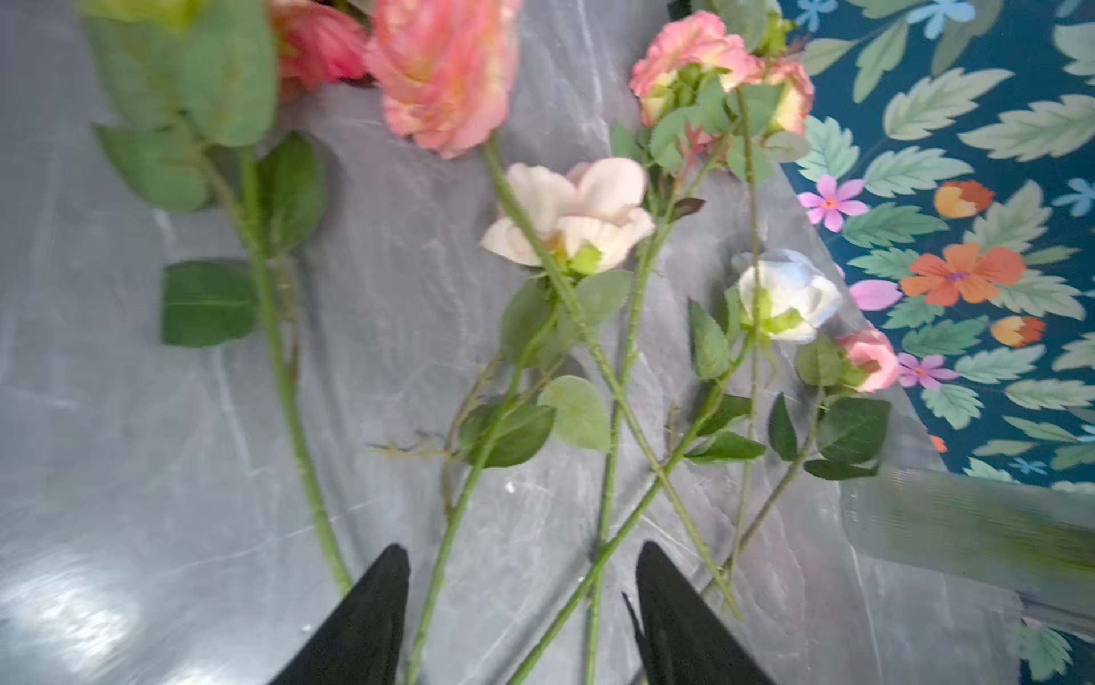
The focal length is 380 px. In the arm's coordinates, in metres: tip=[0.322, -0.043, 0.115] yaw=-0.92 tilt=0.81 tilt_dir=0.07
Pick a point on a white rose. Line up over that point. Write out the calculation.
White rose: at (789, 296)
Going straight down, the gripper lands at: (422, 493)
Offset right in the picture ≈ 0.244 m
Offset up in the picture ≈ 0.114 m
Picture right, in the arm's axes = (cos(yaw), sin(yaw)) = (cos(-0.92), sin(-0.92)) = (0.606, -0.796)
Picture up, in the arm's axes = (-sin(yaw), cos(yaw)) = (0.796, 0.606)
Move = offset right × picture right + offset up × picture up = 0.244 × (0.606, -0.796) + 0.114 × (0.796, 0.606) = (0.239, -0.125) m
Goal = tip + move = (0.322, -0.043) + (0.239, -0.125) = (0.561, -0.168) m
Distance to move = √(0.239² + (-0.125)²) = 0.270 m
Lined up before moving (within 0.02 m)? 0.270 ≥ 0.02, so no
